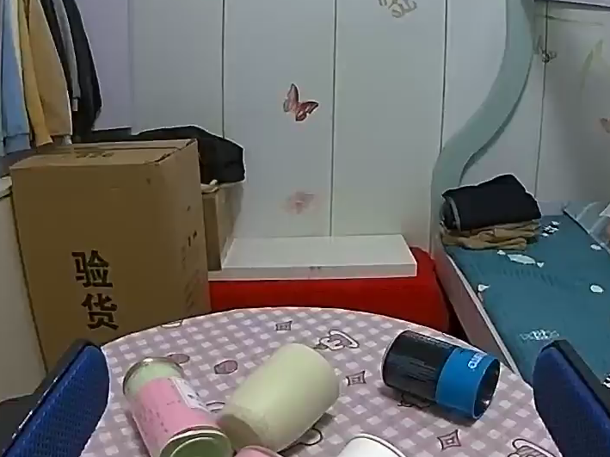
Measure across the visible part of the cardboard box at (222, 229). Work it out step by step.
Physical size ≈ 24.0 cm
Edge pixels: (222, 185), (222, 256)
Apparent size = 256 − 185 = 71 px
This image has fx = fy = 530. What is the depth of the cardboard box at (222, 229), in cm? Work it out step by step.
Depth = focal length × physical size / apparent size = 530 × 24.0 / 71 = 179.2 cm
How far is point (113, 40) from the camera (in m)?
1.742
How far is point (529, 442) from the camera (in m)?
0.442
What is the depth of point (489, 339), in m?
1.255
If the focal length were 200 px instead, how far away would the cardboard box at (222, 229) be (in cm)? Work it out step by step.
Depth = focal length × physical size / apparent size = 200 × 24.0 / 71 = 67.6 cm
